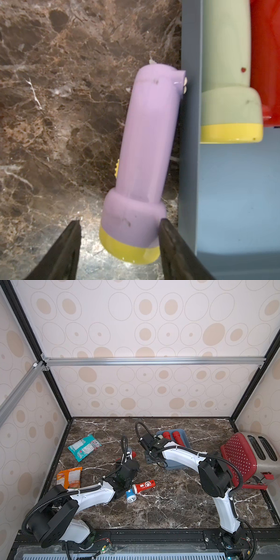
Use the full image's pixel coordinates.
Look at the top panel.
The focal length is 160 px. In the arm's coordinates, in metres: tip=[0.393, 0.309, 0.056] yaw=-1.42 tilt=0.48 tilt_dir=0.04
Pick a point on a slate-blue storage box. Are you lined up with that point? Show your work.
Slate-blue storage box: pixel (189, 145)
Spot straight below the gripper: (119, 228)
Error right in the picture ≈ 0.051 m
Error up in the picture ≈ 0.047 m
Picture right, in the arm's axes = (cos(yaw), sin(yaw)) = (cos(-1.42), sin(-1.42)) = (0.150, -0.989)
Picture up, in the arm's axes = (-sin(yaw), cos(yaw)) = (0.989, 0.150)
Move = error right × picture right + error up × picture up = 0.051 × (0.150, -0.989) + 0.047 × (0.989, 0.150) = (0.054, -0.043) m
Target = tip + move = (0.393, 0.309) + (0.054, -0.043) = (0.447, 0.266) m
Distance to move = √(0.054² + (-0.043)²) = 0.069 m
Lined up (within 0.02 m)? 0.069 ≥ 0.02, so no
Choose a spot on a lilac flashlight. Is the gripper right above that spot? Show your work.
Lilac flashlight: pixel (148, 149)
Spot straight below the gripper: (119, 228)
Error right in the picture ≈ 0.019 m
Error up in the picture ≈ 0.044 m
Picture right, in the arm's axes = (cos(yaw), sin(yaw)) = (cos(-1.42), sin(-1.42)) = (0.150, -0.989)
Picture up, in the arm's axes = (-sin(yaw), cos(yaw)) = (0.989, 0.150)
Move = error right × picture right + error up × picture up = 0.019 × (0.150, -0.989) + 0.044 × (0.989, 0.150) = (0.046, -0.012) m
Target = tip + move = (0.393, 0.309) + (0.046, -0.012) = (0.439, 0.297) m
Distance to move = √(0.046² + (-0.012)²) = 0.048 m
Lined up (within 0.02 m)? 0.048 ≥ 0.02, so no
